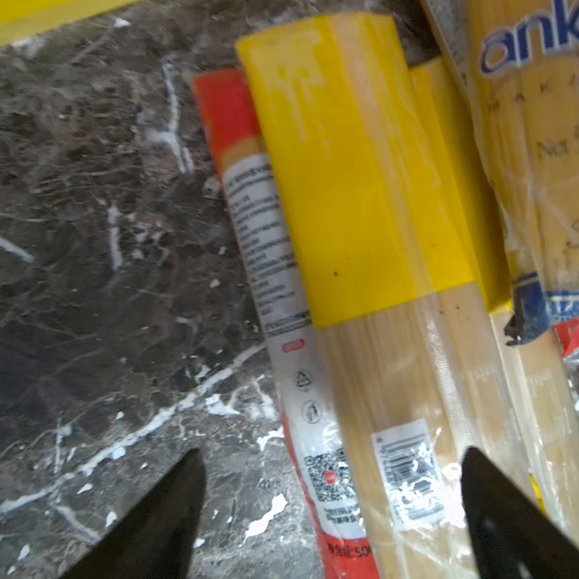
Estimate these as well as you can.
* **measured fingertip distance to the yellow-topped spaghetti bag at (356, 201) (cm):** 10.1
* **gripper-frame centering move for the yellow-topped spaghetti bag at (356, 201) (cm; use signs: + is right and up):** (1.4, 5.1)
